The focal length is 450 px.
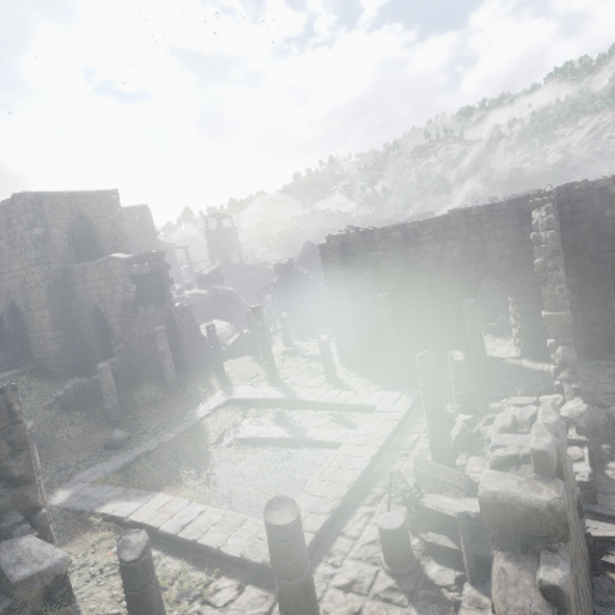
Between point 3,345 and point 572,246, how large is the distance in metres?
32.8

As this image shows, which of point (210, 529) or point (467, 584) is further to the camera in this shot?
point (210, 529)

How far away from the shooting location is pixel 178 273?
59.7 meters

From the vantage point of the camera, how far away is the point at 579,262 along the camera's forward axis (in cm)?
1833

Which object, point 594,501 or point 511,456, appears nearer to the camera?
point 511,456

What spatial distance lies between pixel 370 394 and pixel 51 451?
12519 mm

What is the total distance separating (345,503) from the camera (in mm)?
12007

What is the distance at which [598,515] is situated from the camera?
9931 millimetres

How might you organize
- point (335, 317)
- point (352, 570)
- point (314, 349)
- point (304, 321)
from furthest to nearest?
1. point (304, 321)
2. point (314, 349)
3. point (335, 317)
4. point (352, 570)

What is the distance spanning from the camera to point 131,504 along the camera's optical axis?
13265 mm

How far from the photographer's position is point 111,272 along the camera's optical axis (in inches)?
899

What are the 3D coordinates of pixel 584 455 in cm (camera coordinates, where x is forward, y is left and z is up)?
(1115, -647, -339)

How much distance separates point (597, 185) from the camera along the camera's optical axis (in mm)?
17360

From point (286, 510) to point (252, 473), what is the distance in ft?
29.7

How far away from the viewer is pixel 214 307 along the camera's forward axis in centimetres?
3941

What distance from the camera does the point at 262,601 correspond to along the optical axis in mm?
9547

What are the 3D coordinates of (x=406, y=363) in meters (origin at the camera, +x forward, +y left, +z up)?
(22.90, -4.84, -2.69)

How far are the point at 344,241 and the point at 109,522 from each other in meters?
15.6

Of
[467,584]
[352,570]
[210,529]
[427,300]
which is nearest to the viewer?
[467,584]

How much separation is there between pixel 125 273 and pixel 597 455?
65.9ft

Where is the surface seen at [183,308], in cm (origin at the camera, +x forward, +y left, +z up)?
(2689, 746, 1)

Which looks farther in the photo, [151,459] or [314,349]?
[314,349]

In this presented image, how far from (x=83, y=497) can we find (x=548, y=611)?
14.1m
